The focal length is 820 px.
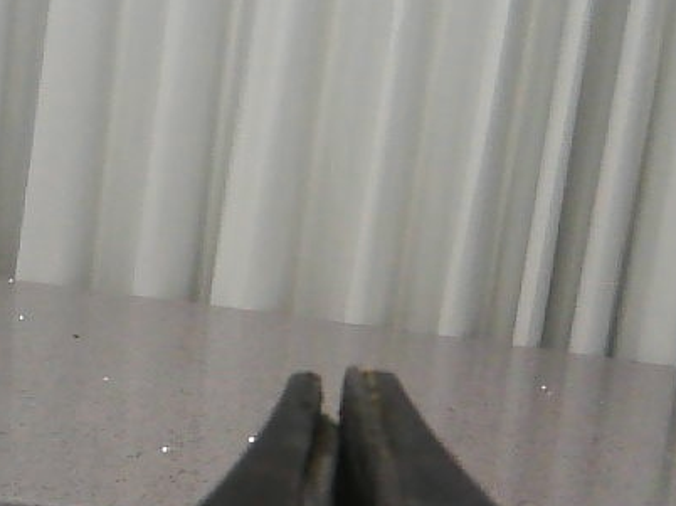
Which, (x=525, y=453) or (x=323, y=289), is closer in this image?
(x=525, y=453)

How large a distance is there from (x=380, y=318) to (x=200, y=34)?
469 millimetres

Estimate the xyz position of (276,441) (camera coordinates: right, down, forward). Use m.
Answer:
(-0.007, 0.023, 0.099)

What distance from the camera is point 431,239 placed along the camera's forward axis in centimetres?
115.8

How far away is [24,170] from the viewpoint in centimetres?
117.9

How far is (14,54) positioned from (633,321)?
942mm

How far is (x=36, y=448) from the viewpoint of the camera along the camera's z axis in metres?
0.62

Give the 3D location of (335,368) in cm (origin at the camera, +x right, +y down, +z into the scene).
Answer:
(-0.3, 13.1, 93.5)

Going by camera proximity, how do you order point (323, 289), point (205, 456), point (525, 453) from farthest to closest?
point (323, 289) > point (525, 453) > point (205, 456)

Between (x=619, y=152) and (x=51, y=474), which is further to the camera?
(x=619, y=152)

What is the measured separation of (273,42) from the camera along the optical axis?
1121 mm

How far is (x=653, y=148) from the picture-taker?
44.59 inches

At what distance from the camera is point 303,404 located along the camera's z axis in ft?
0.37

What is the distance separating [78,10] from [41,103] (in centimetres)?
13.6

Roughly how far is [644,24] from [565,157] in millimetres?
199

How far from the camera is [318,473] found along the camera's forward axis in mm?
99

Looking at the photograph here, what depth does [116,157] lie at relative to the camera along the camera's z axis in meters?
1.16

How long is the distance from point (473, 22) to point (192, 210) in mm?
468

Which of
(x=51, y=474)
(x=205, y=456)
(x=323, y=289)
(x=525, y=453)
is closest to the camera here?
(x=51, y=474)

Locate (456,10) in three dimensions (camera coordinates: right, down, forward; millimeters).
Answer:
(160, -327, 1111)

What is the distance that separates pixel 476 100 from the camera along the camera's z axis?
110.8 centimetres

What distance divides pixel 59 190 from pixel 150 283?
179 mm
